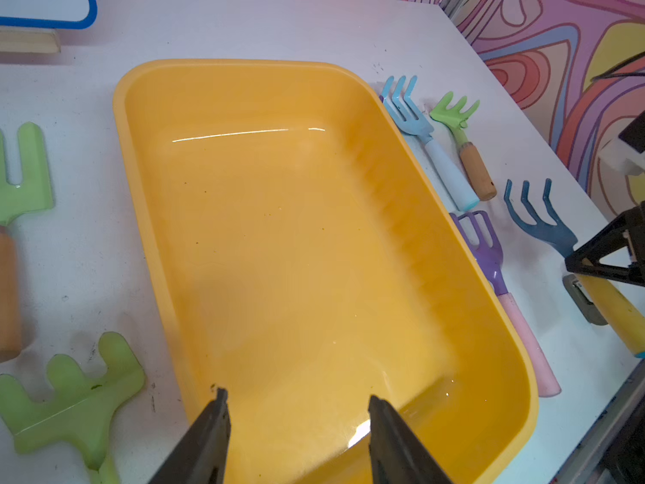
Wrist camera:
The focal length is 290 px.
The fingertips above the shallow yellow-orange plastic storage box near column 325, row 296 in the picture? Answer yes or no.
No.
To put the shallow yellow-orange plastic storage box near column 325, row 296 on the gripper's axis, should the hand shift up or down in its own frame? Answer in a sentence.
Move down.
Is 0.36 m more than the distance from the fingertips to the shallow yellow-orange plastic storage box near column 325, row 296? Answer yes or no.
Yes
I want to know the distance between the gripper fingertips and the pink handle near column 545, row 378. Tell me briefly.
Roughly 0.333 m.
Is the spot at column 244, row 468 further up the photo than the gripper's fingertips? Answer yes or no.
No.
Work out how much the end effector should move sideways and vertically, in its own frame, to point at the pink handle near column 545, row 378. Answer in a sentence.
It's 0.257 m right and 0.153 m down in the gripper's frame.
